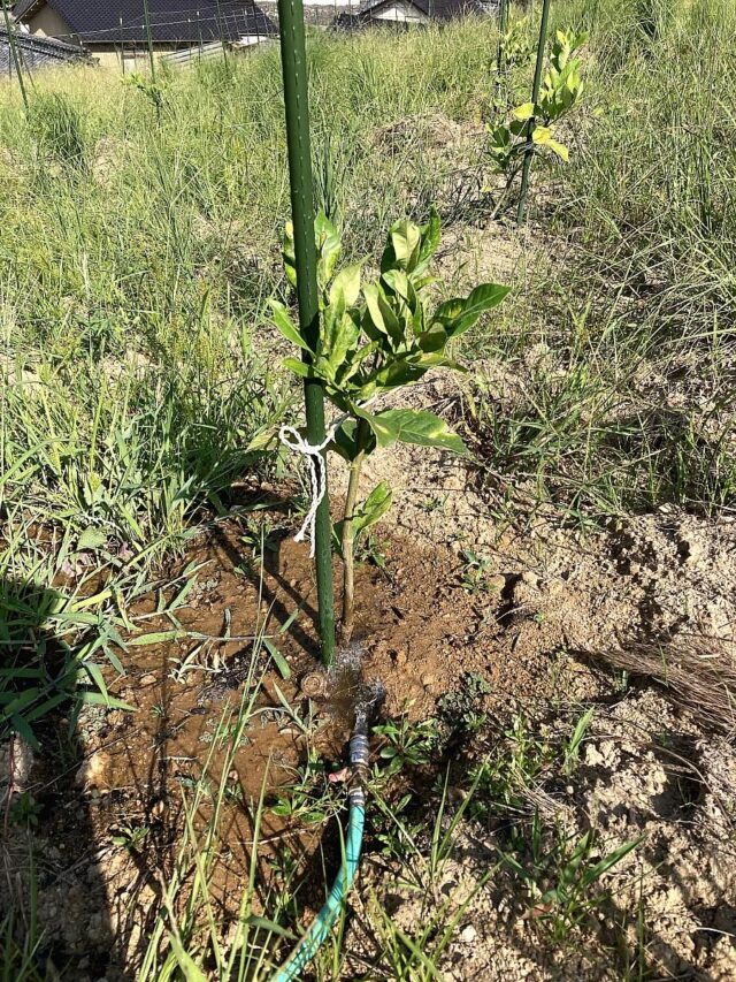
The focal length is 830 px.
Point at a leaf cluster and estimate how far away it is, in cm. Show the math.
Pixel: (381, 333)
Edge pixels: (385, 446), (390, 229)
Apparent size = √((390 - 385)² + (446 - 229)²) = 217 px
Actual size ≈ 18.0 cm
Depth = focal length × actual size / apparent size = 830 × 18.0 / 217 = 68.8 cm
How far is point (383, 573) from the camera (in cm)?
98.3
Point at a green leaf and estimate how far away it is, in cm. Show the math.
Pixel: (414, 429)
Edge pixels: (361, 415), (464, 443)
Apparent size = √((464 - 361)² + (443 - 415)²) = 107 px
Actual size ≈ 8.9 cm
Depth = focal length × actual size / apparent size = 830 × 8.9 / 107 = 69.0 cm
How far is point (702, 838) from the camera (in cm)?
67.9
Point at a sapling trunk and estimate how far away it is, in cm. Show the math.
Pixel: (352, 534)
Edge pixels: (343, 642), (361, 419)
Apparent size = √((361 - 343)² + (642 - 419)²) = 224 px
Actual size ≈ 22.5 cm
Depth = focal length × actual size / apparent size = 830 × 22.5 / 224 = 83.4 cm
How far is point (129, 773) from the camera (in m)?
0.790
